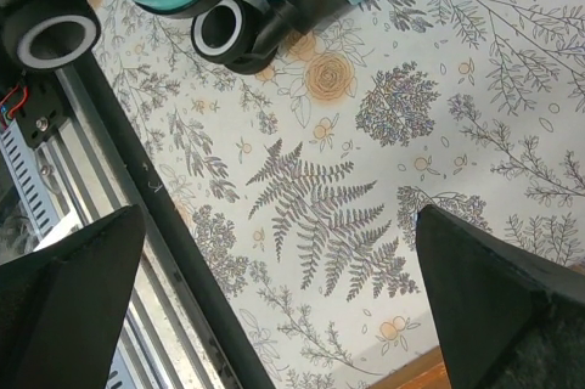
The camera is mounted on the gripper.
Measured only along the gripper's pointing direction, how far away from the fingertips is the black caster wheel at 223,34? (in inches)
8.8
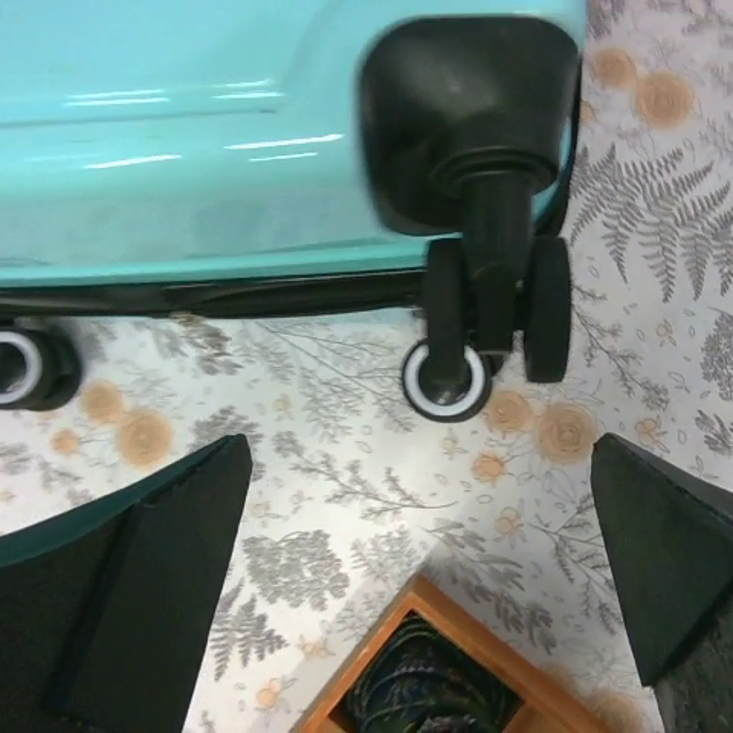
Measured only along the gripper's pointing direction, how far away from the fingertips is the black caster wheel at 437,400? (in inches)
5.2
